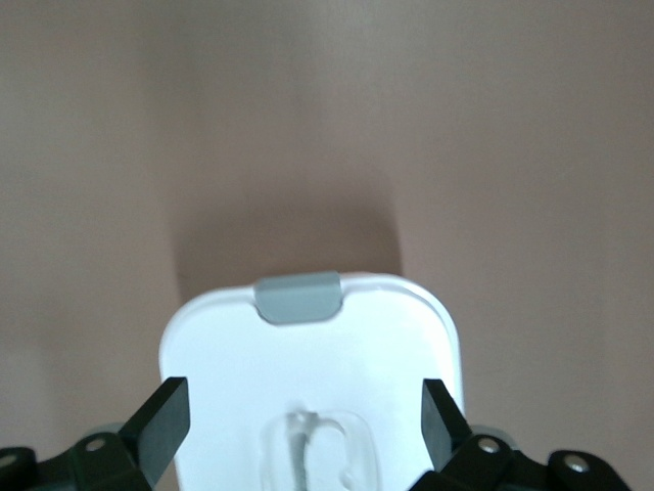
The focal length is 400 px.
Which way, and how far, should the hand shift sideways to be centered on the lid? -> Left: 1.0 cm.
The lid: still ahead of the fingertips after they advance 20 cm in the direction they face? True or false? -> False.
